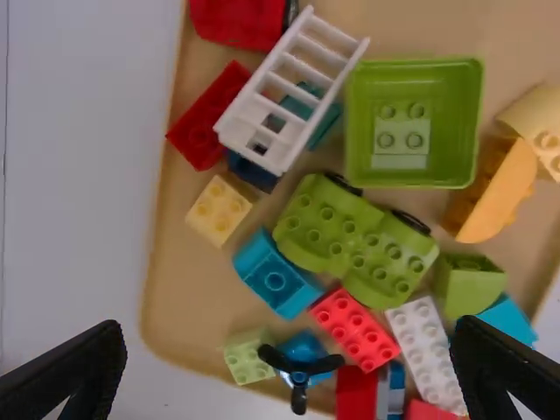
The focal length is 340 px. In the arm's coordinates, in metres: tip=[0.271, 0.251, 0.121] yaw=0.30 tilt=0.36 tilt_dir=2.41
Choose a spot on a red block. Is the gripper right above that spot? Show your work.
Red block: pixel (203, 118)
Spot straight below the gripper: (325, 241)
Error right in the picture ≈ -0.074 m
Error up in the picture ≈ 0.075 m
Picture right, in the arm's axes = (cos(yaw), sin(yaw)) = (cos(0.30), sin(0.30)) = (0.955, 0.296)
Picture up, in the arm's axes = (-sin(yaw), cos(yaw)) = (-0.296, 0.955)
Move = error right × picture right + error up × picture up = -0.074 × (0.955, 0.296) + 0.075 × (-0.296, 0.955) = (-0.093, 0.050) m
New position = tip + move = (0.271, 0.251) + (-0.093, 0.050) = (0.178, 0.301) m
Distance to move = √((-0.093)² + 0.050²) = 0.106 m
Lined up (within 0.02 m)? 0.106 ≥ 0.02, so no
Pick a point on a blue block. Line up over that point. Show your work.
Blue block: pixel (507, 323)
Spot straight below the gripper: (325, 241)
Error right in the picture ≈ 0.111 m
Error up in the picture ≈ -0.050 m
Picture right, in the arm's axes = (cos(yaw), sin(yaw)) = (cos(0.30), sin(0.30)) = (0.955, 0.296)
Picture up, in the arm's axes = (-sin(yaw), cos(yaw)) = (-0.296, 0.955)
Move = error right × picture right + error up × picture up = 0.111 × (0.955, 0.296) + (-0.050) × (-0.296, 0.955) = (0.121, -0.015) m
New position = tip + move = (0.271, 0.251) + (0.121, -0.015) = (0.392, 0.236) m
Distance to move = √(0.121² + (-0.015)²) = 0.122 m
Lined up to begin with (within 0.02 m)? 0.122 ≥ 0.02, so no
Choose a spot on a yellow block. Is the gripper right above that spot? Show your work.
Yellow block: pixel (220, 211)
Spot straight below the gripper: (325, 241)
Error right in the picture ≈ -0.067 m
Error up in the picture ≈ 0.018 m
Picture right, in the arm's axes = (cos(yaw), sin(yaw)) = (cos(0.30), sin(0.30)) = (0.955, 0.296)
Picture up, in the arm's axes = (-sin(yaw), cos(yaw)) = (-0.296, 0.955)
Move = error right × picture right + error up × picture up = -0.067 × (0.955, 0.296) + 0.018 × (-0.296, 0.955) = (-0.069, -0.003) m
New position = tip + move = (0.271, 0.251) + (-0.069, -0.003) = (0.202, 0.248) m
Distance to move = √((-0.069)² + (-0.003)²) = 0.069 m
Lined up (within 0.02 m)? 0.069 ≥ 0.02, so no
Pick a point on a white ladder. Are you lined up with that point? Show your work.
White ladder: pixel (290, 92)
Spot straight below the gripper: (325, 241)
Error right in the picture ≈ -0.016 m
Error up in the picture ≈ 0.083 m
Picture right, in the arm's axes = (cos(yaw), sin(yaw)) = (cos(0.30), sin(0.30)) = (0.955, 0.296)
Picture up, in the arm's axes = (-sin(yaw), cos(yaw)) = (-0.296, 0.955)
Move = error right × picture right + error up × picture up = -0.016 × (0.955, 0.296) + 0.083 × (-0.296, 0.955) = (-0.040, 0.075) m
New position = tip + move = (0.271, 0.251) + (-0.040, 0.075) = (0.231, 0.326) m
Distance to move = √((-0.040)² + 0.075²) = 0.085 m
Lined up (within 0.02 m)? 0.085 ≥ 0.02, so no
